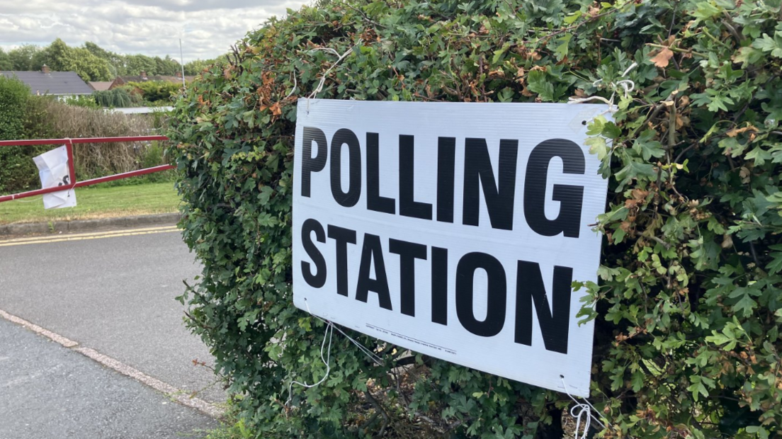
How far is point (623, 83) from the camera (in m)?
1.673
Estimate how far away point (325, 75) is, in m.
2.473
